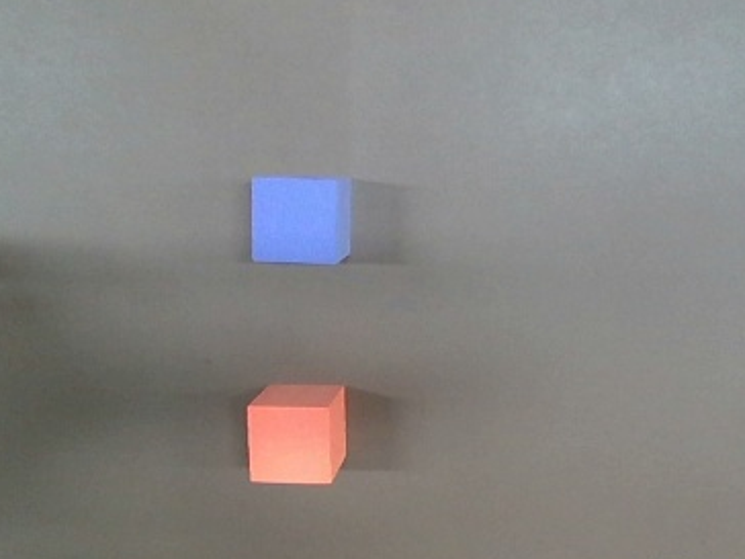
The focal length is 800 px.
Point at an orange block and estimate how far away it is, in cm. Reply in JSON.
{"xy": [297, 435], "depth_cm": 58.6}
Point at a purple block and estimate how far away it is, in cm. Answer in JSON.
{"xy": [299, 222], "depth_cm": 56.2}
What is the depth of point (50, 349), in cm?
64.9
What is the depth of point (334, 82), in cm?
60.1
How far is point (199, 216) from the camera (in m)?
0.624
